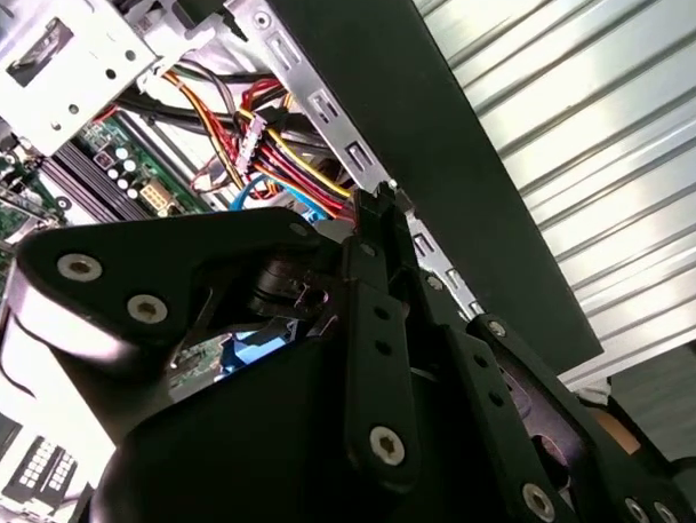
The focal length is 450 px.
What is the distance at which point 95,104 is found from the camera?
157 mm

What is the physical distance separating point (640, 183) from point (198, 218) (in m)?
0.384

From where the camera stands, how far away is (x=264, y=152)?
0.252 metres

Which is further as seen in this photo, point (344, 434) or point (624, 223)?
point (624, 223)

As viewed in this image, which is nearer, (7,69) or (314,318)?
(314,318)

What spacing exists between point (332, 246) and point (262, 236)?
0.077ft

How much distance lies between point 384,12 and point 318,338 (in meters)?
0.102

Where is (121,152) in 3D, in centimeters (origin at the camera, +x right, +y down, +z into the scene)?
(-15.7, -7.5, 30.7)

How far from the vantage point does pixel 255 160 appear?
0.256 m

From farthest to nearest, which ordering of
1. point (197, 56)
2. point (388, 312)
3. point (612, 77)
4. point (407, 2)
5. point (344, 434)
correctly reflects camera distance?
point (612, 77) > point (197, 56) > point (407, 2) > point (388, 312) > point (344, 434)

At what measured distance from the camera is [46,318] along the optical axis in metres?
0.066

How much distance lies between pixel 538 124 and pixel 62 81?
30.6cm

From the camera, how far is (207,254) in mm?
88

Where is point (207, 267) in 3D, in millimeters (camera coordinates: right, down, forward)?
(-28, 1, 89)

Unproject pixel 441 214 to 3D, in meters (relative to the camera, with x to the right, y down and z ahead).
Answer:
(0.036, -0.018, 0.176)

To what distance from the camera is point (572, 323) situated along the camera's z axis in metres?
0.208

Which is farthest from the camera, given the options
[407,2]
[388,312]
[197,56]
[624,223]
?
[624,223]

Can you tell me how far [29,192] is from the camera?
0.329 m

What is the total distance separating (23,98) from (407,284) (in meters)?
0.148

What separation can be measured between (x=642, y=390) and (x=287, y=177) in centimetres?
164.8

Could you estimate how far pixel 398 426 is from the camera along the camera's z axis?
0.069 metres

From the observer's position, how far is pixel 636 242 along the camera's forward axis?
394 mm

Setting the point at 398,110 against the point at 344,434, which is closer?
the point at 344,434
